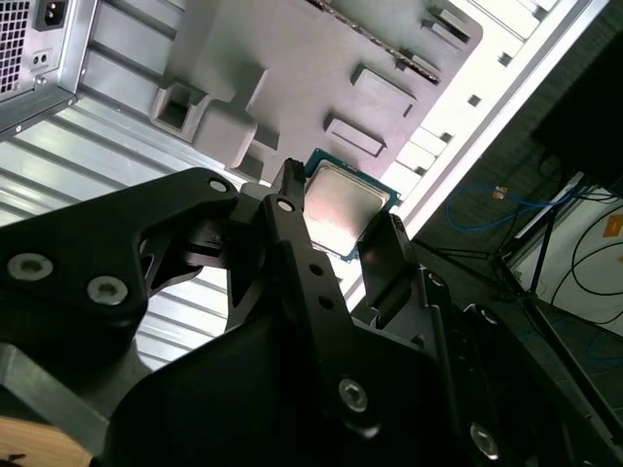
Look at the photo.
(1) Quick one: the cpu at (343, 206) or the spot at pixel (515, 290), which is farther out from the camera?
Solution: the spot at pixel (515, 290)
(2) Less than 0.15 metres from the camera: is that where the spot at pixel (392, 81) is?
Solution: no
(3) If I drew a straight line from the spot at pixel (385, 240) to the cpu at (343, 206), how long would it be?
Solution: 0.022 metres
(4) What depth does the camera see the spot at pixel (451, 21) at?
Solution: 0.288 metres
(5) Could you estimate how far the spot at pixel (385, 240) is from the camera?
Solution: 0.149 metres
(6) The spot at pixel (81, 215) — depth?
Solution: 0.077 metres
